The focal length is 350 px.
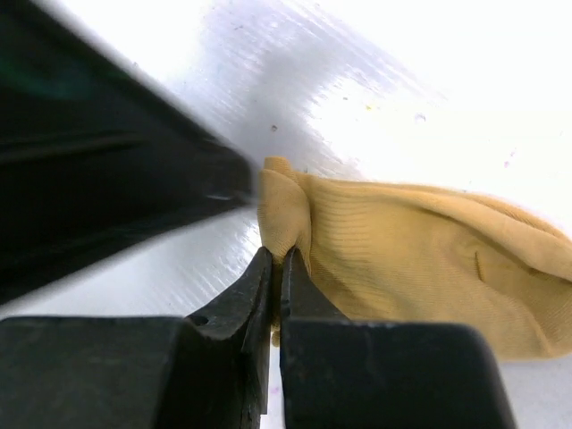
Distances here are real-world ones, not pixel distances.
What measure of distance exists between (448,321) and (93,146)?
129mm

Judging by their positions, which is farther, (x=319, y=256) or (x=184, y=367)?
(x=319, y=256)

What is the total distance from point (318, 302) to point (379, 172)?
0.253ft

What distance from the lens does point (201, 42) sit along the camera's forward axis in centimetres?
17.4

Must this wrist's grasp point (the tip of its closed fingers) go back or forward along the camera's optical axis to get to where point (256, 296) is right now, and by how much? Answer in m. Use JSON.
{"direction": "back", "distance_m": 0.057}

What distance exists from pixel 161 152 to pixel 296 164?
85mm

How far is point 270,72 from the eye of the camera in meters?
0.162

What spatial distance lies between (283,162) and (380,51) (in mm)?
62

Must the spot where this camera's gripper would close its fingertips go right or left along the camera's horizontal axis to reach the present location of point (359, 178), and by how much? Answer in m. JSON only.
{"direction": "right", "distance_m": 0.034}

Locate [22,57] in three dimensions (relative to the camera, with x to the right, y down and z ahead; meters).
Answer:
(-0.047, -0.027, 0.061)

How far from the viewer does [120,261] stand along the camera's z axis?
0.194m

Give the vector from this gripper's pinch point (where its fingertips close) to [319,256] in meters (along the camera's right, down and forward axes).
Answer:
(0.017, 0.001, 0.003)

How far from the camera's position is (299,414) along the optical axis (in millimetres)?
29

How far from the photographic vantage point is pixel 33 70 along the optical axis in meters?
0.061

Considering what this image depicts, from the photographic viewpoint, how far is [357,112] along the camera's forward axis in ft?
0.492

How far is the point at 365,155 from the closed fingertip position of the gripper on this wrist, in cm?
5.6

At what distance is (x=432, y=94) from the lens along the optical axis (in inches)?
5.52

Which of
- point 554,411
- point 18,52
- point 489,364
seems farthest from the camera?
point 554,411

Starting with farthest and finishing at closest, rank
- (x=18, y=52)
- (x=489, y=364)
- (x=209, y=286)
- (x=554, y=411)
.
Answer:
(x=209, y=286) > (x=554, y=411) > (x=18, y=52) > (x=489, y=364)

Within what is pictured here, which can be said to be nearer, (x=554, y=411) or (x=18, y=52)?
(x=18, y=52)

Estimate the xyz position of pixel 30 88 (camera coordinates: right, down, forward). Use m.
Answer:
(-0.047, -0.022, 0.062)

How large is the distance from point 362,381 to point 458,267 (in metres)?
0.118

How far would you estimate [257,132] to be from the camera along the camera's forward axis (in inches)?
6.51

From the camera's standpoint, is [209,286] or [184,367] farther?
[209,286]

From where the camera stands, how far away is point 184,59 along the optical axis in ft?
0.582

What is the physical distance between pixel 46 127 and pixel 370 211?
11.0 cm

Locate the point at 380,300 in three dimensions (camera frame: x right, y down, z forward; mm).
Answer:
(36, 36, 144)
